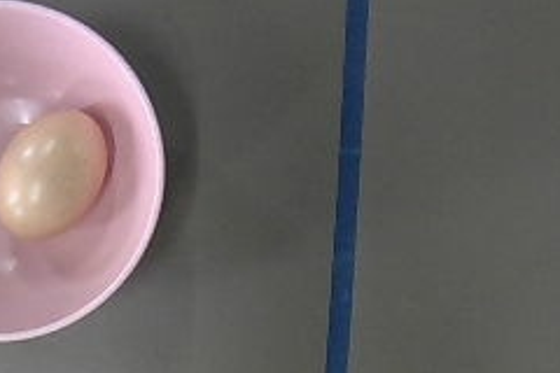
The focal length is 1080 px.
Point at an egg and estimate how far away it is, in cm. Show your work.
Position in the image: (54, 164)
Endpoints: (1, 223), (99, 125)
Apparent size = sqrt((99 - 1)**2 + (223 - 125)**2) = 139 px
Real size ~ 5.9 cm
Distance from the camera = focal length * real size / apparent size = 1080 * 5.9 / 139 = 45.8 cm
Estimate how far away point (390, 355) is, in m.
0.482
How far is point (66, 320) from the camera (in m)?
0.431
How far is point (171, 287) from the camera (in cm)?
48.4
